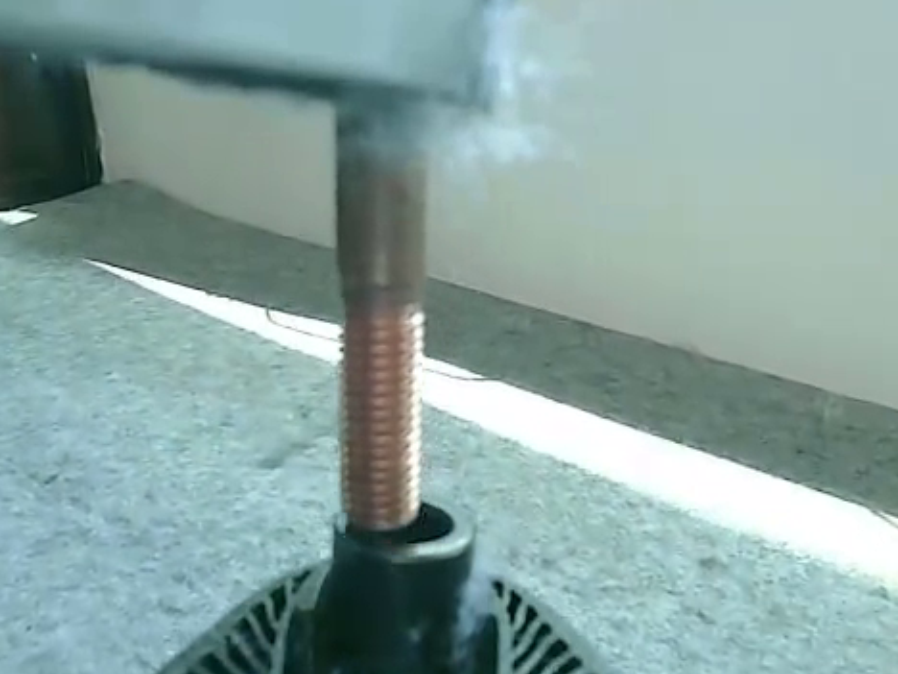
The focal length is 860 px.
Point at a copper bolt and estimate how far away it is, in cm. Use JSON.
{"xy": [380, 169], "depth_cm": 8.9}
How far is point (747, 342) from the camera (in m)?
0.48
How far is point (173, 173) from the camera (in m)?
0.70
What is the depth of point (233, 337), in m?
0.50
